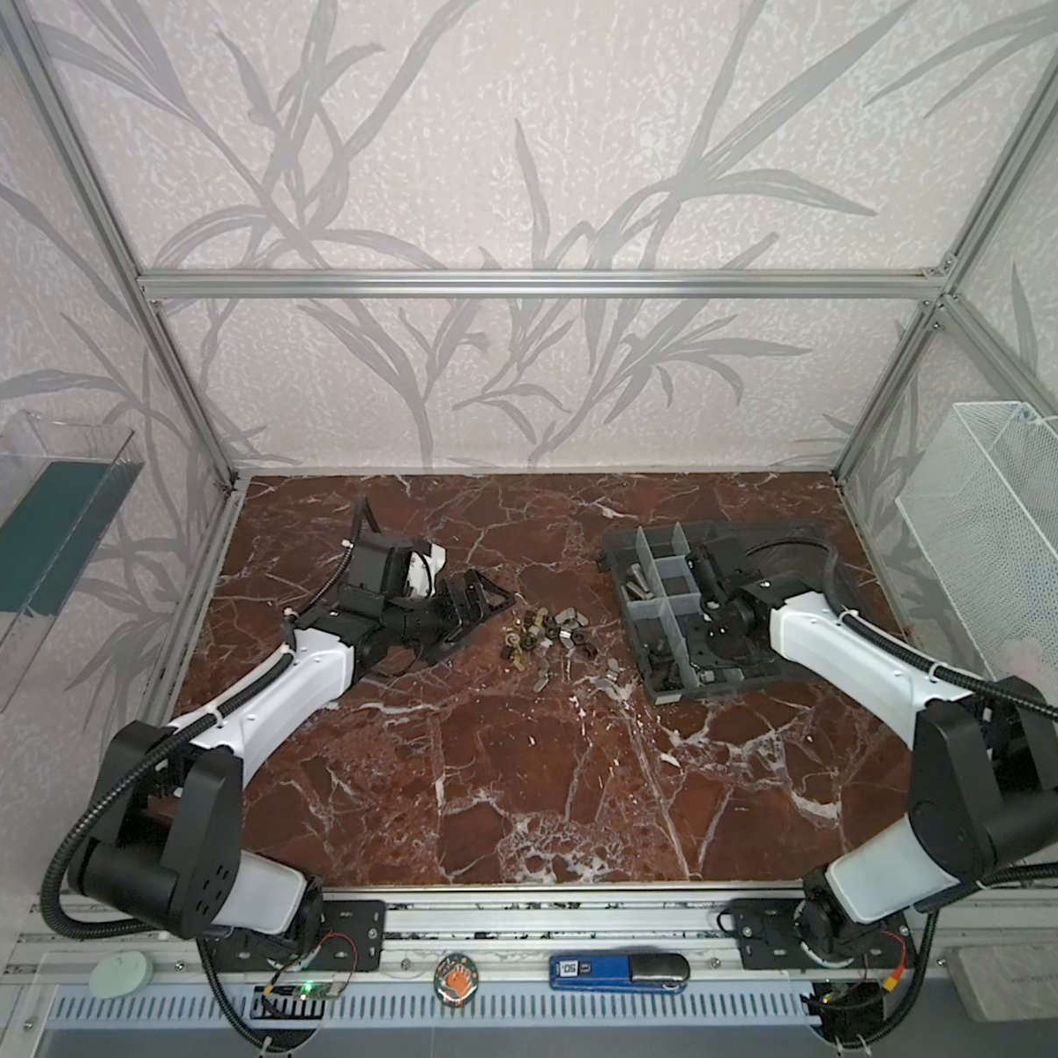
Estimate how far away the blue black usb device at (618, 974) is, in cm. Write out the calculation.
Opposite edges: (547, 974), (690, 974)
Physical span ≈ 15.1 cm
Apparent span = 690 - 547 = 143 px
Focal length ≈ 650 px
Depth = focal length × physical span / apparent span = 650 × 15.1 / 143 = 68.6 cm
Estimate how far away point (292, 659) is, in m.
0.566
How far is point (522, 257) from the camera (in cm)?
96.2
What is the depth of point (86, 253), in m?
0.882
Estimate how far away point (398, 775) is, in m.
0.879
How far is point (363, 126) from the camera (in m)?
0.828
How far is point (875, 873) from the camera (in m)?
0.588
